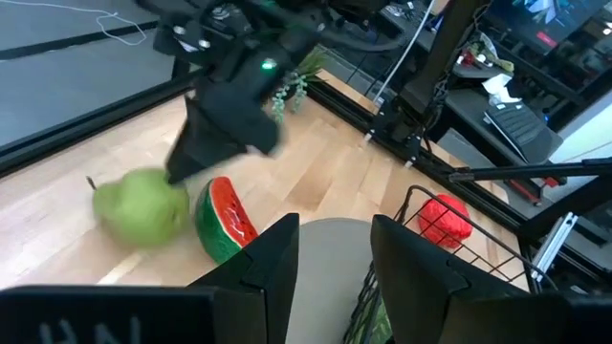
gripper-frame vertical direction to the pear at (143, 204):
down
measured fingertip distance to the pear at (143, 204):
0.250 meters
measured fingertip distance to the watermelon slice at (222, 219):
0.264 meters
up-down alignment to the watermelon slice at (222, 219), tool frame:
down by 0.110 meters
